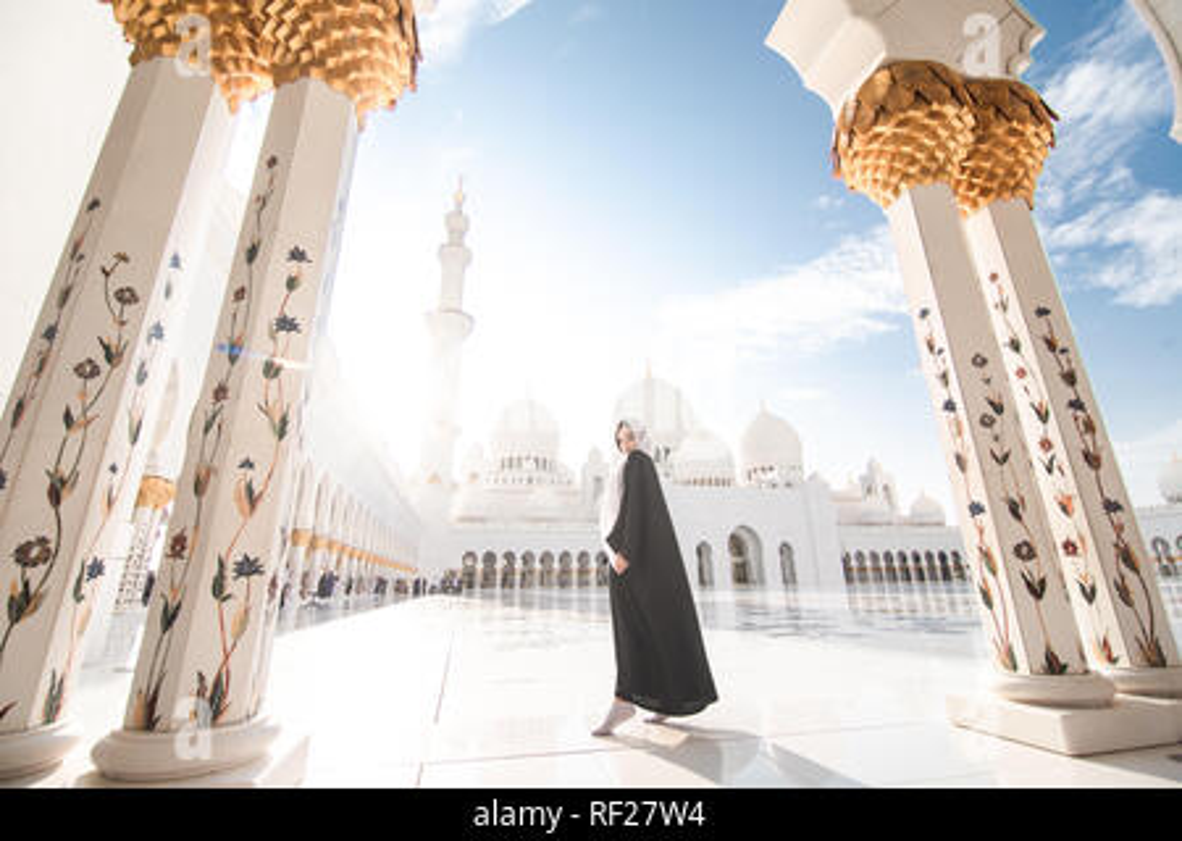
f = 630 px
the woman in black abaya @ 650,595 estimated length: 1.80m.
width across the woman in black abaya @ 650,595: 0.47m.
